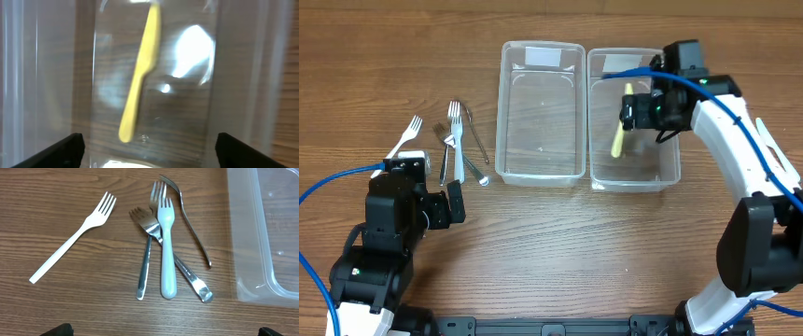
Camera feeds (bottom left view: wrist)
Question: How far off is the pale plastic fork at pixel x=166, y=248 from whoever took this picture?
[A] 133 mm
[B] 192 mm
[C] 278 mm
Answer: C

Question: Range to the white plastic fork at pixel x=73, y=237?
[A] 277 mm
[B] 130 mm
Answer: A

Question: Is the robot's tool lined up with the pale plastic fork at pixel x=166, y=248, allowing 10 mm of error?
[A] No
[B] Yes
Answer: A

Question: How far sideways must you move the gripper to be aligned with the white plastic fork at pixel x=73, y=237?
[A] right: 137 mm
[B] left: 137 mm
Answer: B

